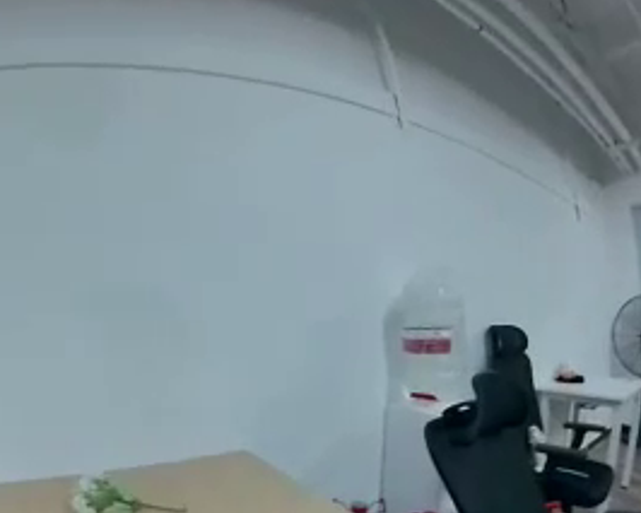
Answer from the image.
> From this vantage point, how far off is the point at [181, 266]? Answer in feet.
3.6
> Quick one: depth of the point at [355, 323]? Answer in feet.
4.9
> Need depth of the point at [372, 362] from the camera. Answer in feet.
4.9
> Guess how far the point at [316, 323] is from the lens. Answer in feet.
4.5
